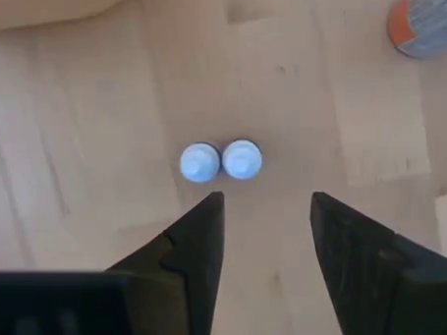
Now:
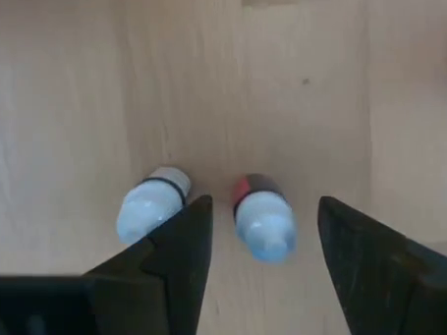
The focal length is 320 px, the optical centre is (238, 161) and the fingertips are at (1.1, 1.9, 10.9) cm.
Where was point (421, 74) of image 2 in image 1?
[365, 53]
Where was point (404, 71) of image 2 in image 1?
[351, 53]
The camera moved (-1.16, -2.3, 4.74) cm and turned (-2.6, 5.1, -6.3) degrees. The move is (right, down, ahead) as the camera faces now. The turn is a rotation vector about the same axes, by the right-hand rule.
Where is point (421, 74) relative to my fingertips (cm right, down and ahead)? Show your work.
In image 1: (365, 53)
Lens distortion: small
With the camera's turn undone = (365, 53) rotated by (2.6, -5.1, 6.3) degrees = (346, 53)
Parallax in x = 346 - 421 = -75 px
Pixels from centre = 346 - 238 = 108 px
Depth = (focal length * move right - pixels from centre * move ahead) / parallax = (320 * (-1.16) - 108 * 4.74) / (-75) = (-371.2 - 511.92) / (-75) = -883.12 / (-75) = 11.8 cm
Right of the camera = (x - centre x) * depth / focal length = (421 - 238) * 11.8 / 320 = 6.7 cm
Down from the camera = (y - centre y) * depth / focal length = (74 - 161) * 11.8 / 320 = -3.2 cm
From the fingertips = (right, down, depth) - fingertips = (6.7, -3.2, 11.8) - (1.1, 1.9, 10.9) = (5.6, -5.1, 0.9) cm
If I closed now, would that point be between the fingertips? no
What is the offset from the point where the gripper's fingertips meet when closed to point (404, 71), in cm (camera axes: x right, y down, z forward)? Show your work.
In image 1: (351, 53)
Lens distortion: small
With the camera's turn undone = (351, 53) rotated by (2.6, -5.1, 6.3) degrees = (333, 51)
Parallax in x = 333 - 404 = -71 px
Pixels from centre = 333 - 238 = 95 px
Depth = (focal length * move right - pixels from centre * move ahead) / parallax = (320 * (-1.16) - 95 * 4.74) / (-71) = (-371.2 - 450.3) / (-71) = -821.5 / (-71) = 11.6 cm
Right of the camera = (x - centre x) * depth / focal length = (404 - 238) * 11.6 / 320 = 6.0 cm
Down from the camera = (y - centre y) * depth / focal length = (71 - 161) * 11.6 / 320 = -3.3 cm
From the fingertips = (right, down, depth) - fingertips = (6.0, -3.3, 11.6) - (1.1, 1.9, 10.9) = (4.9, -5.2, 0.7) cm
If I closed now, would that point be between the fingertips? no
